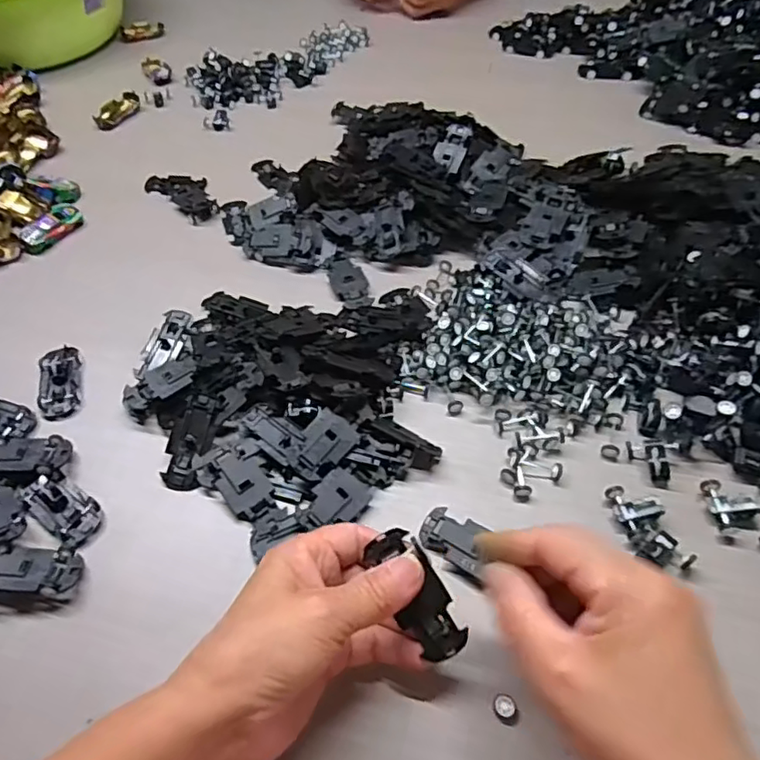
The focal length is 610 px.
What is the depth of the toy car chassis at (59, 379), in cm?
46.7
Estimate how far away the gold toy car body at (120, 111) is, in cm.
74.4
